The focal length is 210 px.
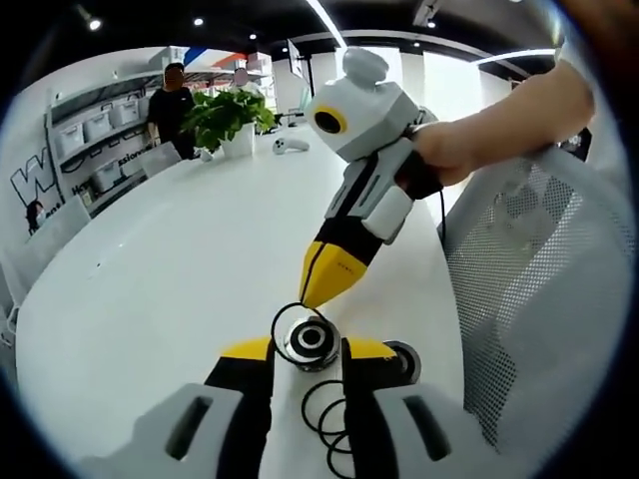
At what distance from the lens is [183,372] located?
0.132 meters

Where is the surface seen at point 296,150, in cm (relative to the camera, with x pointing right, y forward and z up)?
(-7.0, 71.7, 33.6)

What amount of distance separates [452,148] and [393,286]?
0.466 ft

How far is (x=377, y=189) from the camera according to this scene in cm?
12.6

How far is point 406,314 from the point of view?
6.70 inches

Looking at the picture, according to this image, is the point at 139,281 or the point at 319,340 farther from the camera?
the point at 139,281

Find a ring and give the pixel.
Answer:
(277,318)

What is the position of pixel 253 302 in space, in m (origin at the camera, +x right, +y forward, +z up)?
(-0.061, 0.196, -0.060)

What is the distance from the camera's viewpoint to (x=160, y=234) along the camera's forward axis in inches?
12.88

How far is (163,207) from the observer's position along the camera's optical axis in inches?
17.34

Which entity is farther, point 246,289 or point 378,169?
point 246,289

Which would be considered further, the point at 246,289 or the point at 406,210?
the point at 246,289

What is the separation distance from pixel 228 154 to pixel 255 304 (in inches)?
29.29

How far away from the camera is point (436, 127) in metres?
0.133

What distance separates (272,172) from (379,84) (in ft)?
1.445

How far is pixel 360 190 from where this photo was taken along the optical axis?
163 mm

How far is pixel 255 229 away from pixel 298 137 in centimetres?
83.3

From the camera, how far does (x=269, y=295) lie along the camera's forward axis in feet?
0.666
